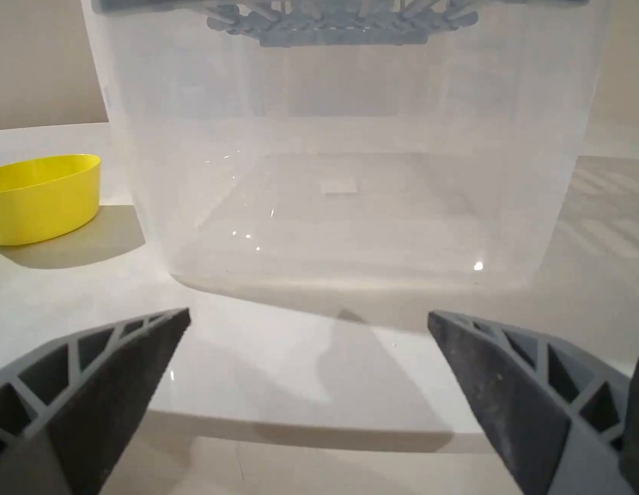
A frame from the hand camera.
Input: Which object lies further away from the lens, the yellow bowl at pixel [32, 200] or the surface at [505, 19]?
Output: the yellow bowl at pixel [32, 200]
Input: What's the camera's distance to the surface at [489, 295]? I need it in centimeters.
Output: 20.1 centimeters
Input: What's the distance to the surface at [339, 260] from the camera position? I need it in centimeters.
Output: 20.5 centimeters
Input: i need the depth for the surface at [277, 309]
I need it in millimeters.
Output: 192 millimeters
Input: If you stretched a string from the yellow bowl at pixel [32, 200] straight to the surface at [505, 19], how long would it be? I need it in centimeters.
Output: 30.1 centimeters
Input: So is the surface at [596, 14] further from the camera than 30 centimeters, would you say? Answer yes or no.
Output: no
